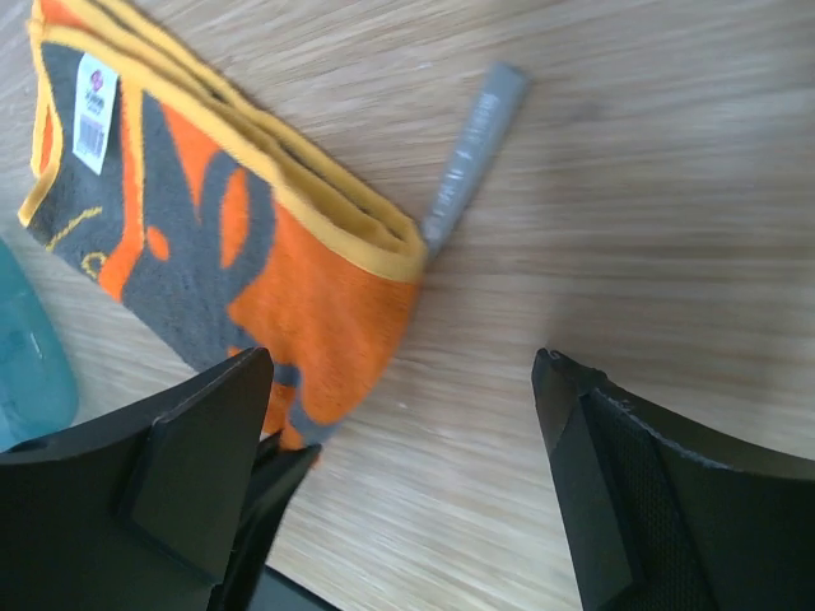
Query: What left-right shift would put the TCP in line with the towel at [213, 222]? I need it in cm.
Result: 8.1 centimetres to the left
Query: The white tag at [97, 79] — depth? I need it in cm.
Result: 22.9 centimetres
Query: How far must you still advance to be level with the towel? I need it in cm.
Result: 8.0 centimetres
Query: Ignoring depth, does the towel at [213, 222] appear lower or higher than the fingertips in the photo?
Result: higher
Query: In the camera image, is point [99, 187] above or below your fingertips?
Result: above
